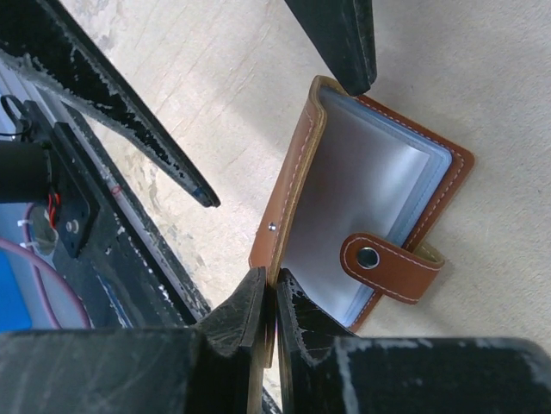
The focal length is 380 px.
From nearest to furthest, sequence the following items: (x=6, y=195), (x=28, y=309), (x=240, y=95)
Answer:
(x=240, y=95)
(x=6, y=195)
(x=28, y=309)

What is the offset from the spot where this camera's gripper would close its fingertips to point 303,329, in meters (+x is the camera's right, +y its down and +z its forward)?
(0.008, -0.001, -0.065)

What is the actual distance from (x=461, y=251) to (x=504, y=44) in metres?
0.082

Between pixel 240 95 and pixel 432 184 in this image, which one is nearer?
pixel 432 184

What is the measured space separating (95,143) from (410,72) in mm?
299

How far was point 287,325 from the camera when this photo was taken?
85 mm

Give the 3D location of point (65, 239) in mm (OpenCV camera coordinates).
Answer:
(-213, 33, 377)

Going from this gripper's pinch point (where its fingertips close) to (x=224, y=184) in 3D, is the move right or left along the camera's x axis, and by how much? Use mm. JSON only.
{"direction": "left", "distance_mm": 32}

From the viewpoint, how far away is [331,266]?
0.169m

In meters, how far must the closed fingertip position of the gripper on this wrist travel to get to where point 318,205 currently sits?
0.040

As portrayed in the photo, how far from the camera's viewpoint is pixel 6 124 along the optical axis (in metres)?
0.480

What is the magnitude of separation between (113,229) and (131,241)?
3.0 cm

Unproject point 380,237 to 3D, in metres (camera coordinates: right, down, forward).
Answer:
(0.044, 0.013, 0.158)

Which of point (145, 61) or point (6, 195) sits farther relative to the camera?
point (6, 195)

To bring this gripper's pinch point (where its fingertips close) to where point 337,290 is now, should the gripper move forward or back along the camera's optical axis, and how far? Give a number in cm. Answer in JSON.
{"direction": "forward", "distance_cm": 2.2}

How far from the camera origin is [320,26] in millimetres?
117

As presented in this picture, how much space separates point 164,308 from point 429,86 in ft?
0.777

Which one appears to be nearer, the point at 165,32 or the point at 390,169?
the point at 390,169

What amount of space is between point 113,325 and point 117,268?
0.052 meters

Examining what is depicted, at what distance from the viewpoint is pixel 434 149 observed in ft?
0.483

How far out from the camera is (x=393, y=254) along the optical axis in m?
0.148

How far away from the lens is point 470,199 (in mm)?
152

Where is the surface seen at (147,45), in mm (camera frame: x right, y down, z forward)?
(-100, -126, 291)

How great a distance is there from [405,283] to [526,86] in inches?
3.41

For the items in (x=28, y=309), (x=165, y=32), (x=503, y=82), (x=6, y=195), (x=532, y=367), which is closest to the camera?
(x=532, y=367)

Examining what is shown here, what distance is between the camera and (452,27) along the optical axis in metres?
0.153

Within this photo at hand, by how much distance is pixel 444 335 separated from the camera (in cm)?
16.0
